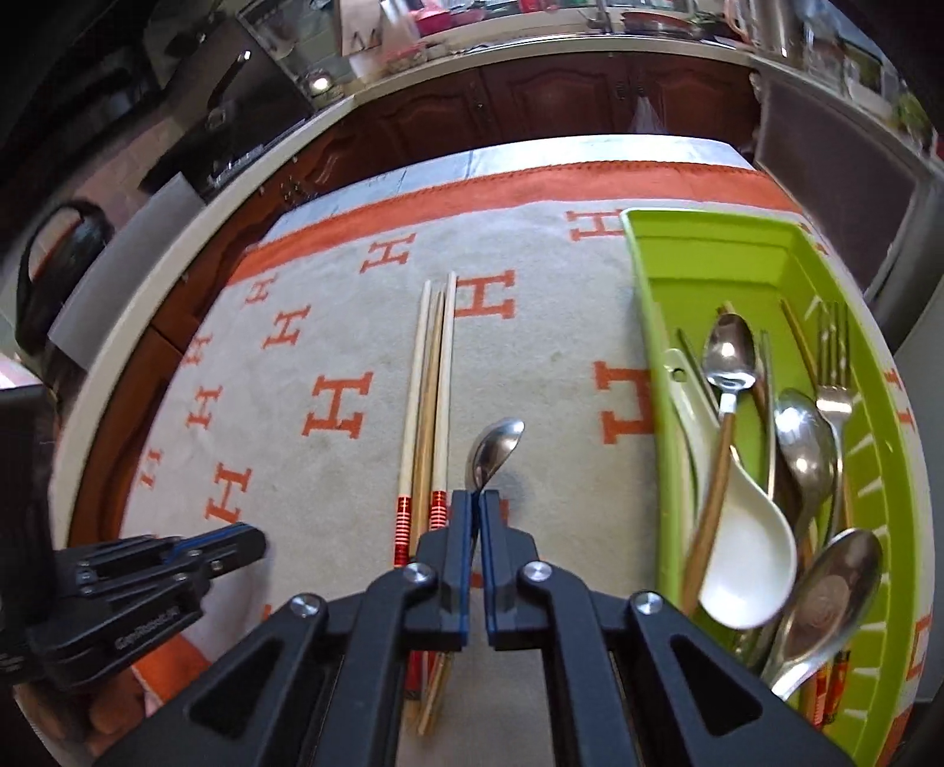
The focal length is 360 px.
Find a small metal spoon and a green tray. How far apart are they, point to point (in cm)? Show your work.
Small metal spoon: pixel (493, 446), depth ≈ 13.2 cm
Green tray: pixel (696, 259), depth ≈ 16.9 cm
Gap in the image plane ≈ 15.8 cm
Depth gap = 16.9 - 13.2 = 3.7 cm
Straight-line distance = sqrt(gap in the image plane^2 + depth gap^2) = sqrt(15.8^2 + 3.7^2) = 16.2 cm
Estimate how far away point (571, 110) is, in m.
0.67
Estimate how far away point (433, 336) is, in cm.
21.5
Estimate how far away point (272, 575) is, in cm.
16.7
